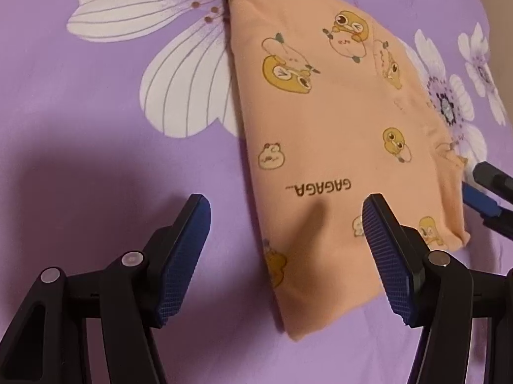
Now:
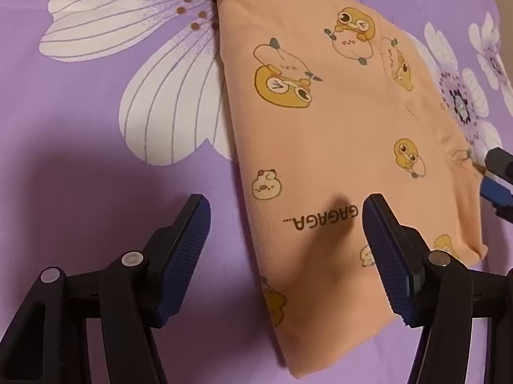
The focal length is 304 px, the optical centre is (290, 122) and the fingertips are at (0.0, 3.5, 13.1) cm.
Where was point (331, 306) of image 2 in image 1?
[326, 271]
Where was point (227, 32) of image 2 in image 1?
[238, 26]
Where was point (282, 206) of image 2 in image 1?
[285, 175]
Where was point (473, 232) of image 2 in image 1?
[456, 218]
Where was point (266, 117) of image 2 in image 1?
[271, 99]
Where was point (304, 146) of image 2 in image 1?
[305, 125]
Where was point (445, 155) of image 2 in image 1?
[430, 146]
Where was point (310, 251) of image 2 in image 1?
[309, 217]
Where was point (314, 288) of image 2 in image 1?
[312, 253]
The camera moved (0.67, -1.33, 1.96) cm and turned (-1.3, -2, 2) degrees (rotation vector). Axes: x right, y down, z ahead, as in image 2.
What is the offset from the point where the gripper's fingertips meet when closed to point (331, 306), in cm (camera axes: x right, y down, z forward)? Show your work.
Same point in image 1: (326, 271)
Lens distortion: too large to triangulate
Depth ≈ 11.4 cm
Right of the camera ≈ 1.8 cm
Down from the camera ≈ 8.0 cm
Offset = (right, down, depth) − fingertips = (1.8, 8.0, 11.4) − (0.0, 3.5, 13.1) = (1.8, 4.5, -1.7) cm
Between the fingers? no
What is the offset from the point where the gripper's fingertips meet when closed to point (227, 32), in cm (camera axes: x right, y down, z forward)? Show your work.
Same point in image 1: (238, 26)
Lens distortion: small
With the camera's turn undone = (238, 26) rotated by (1.3, 2, -2) degrees = (245, 21)
Parallax in x = 245 − 227 = 18 px
Pixels from centre = 245 − 290 = -45 px
Depth = (focal length × move right − pixels from centre × move ahead) / parallax = (304 × 0.67 − (-45) × 1.96) / 18 = (203.68 − (-88.2)) / 18 = 291.88 / 18 = 16.2 cm
Right of the camera ≈ -3.5 cm
Down from the camera ≈ -5.0 cm
Offset = (right, down, depth) − fingertips = (-3.5, -5.0, 16.2) − (0.0, 3.5, 13.1) = (-3.5, -8.5, 3.1) cm
Between the fingers? no
